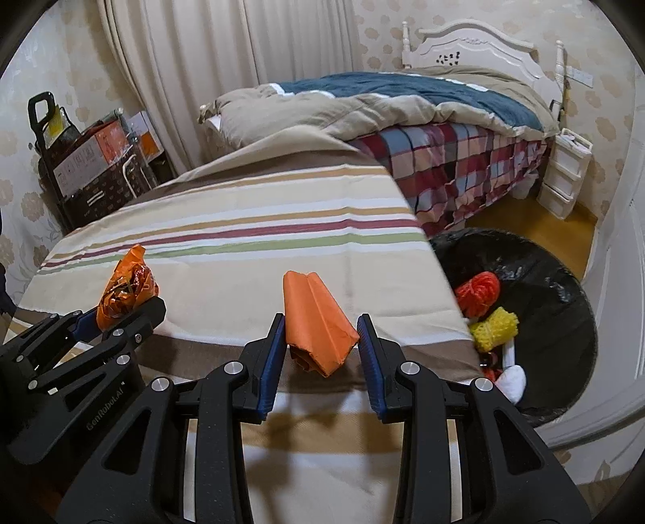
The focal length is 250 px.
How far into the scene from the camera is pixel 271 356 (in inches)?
3.32

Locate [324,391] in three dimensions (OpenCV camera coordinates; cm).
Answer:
(0.1, 7.4, 12.6)

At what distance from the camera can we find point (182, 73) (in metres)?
1.212

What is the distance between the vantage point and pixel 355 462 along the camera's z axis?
9.5 centimetres

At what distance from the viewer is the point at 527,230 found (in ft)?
3.514

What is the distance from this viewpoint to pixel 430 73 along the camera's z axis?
57.82 inches

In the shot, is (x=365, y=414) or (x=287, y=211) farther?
(x=287, y=211)

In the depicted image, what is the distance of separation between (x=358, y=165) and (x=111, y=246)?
0.383 metres

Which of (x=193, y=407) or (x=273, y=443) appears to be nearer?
(x=193, y=407)

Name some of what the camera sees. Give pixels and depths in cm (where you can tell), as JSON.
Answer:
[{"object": "bed", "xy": [403, 113], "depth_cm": 44.2}, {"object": "black bag", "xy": [564, 306]}, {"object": "folded orange paper packet", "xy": [317, 323], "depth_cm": 10.9}]

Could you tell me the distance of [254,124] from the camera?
18.29 inches

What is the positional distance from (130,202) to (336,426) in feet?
1.605

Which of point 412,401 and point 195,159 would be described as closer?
point 412,401

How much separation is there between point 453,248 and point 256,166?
29.8 centimetres

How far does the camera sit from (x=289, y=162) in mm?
329

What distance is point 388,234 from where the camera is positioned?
0.211 m

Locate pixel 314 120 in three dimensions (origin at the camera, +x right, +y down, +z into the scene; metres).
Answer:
(-0.016, -0.250, 0.398)

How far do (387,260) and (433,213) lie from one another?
55.3cm
